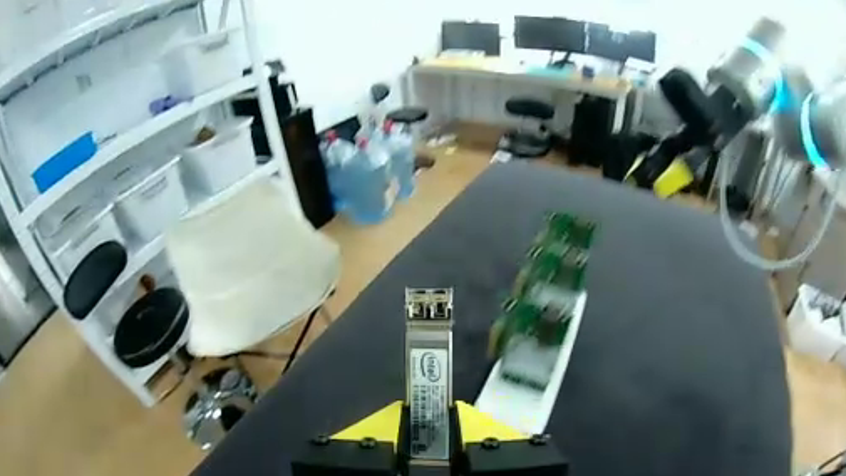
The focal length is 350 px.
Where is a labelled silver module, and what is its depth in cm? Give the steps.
Position in the image: (429, 305)
Edge pixels: (406, 374), (451, 374)
Apparent size = 451 - 406 = 45 px
True size ≈ 1.4 cm
Depth = focal length × true size / apparent size = 350 × 1.4 / 45 = 10.9 cm
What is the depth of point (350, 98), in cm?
235.4
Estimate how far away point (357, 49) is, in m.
2.202
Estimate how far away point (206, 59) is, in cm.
96.1
